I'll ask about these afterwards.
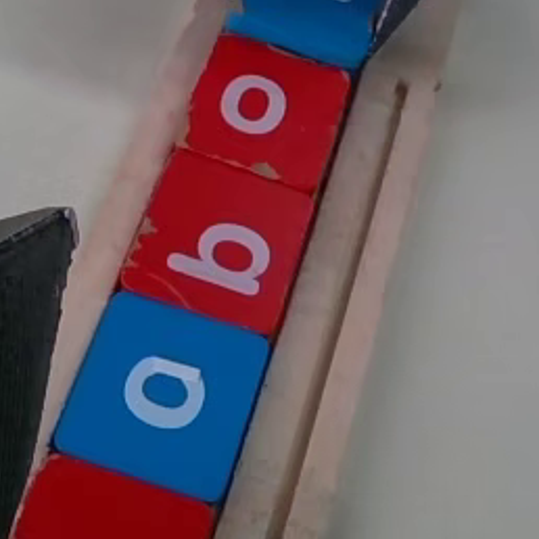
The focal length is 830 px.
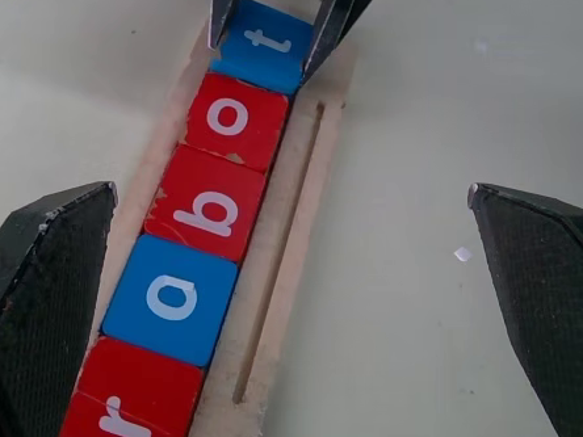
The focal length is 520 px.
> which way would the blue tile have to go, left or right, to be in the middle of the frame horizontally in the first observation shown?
Right
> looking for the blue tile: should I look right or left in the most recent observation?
Left
